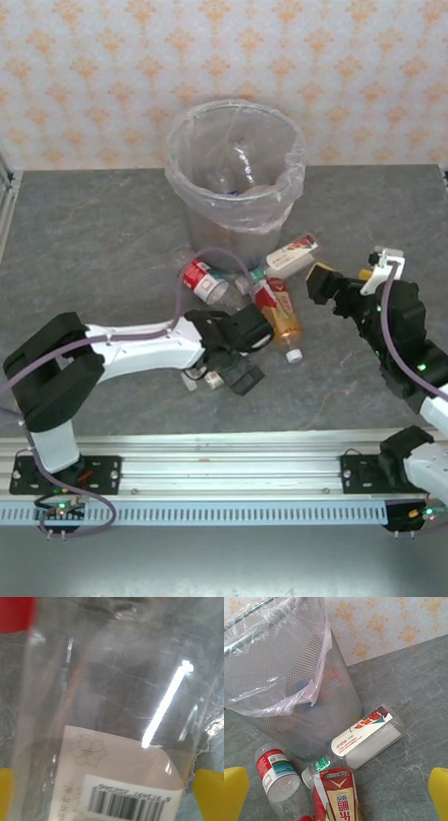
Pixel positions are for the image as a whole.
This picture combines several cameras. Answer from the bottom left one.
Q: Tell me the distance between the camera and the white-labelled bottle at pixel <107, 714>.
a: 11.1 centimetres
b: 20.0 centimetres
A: a
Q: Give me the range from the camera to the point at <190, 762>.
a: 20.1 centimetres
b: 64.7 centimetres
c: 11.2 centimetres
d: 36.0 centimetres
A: c
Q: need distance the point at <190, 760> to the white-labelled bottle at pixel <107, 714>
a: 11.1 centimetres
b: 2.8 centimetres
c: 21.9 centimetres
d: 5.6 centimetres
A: d
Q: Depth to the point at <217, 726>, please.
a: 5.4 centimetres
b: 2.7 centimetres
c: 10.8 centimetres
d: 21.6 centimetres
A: c
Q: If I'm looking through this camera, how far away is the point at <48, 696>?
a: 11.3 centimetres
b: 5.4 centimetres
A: a
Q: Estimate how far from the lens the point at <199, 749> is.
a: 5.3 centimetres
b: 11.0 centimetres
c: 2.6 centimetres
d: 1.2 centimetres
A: b
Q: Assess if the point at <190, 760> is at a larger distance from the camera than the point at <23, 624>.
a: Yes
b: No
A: a
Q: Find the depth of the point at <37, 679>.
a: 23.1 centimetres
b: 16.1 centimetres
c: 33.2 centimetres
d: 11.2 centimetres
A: d
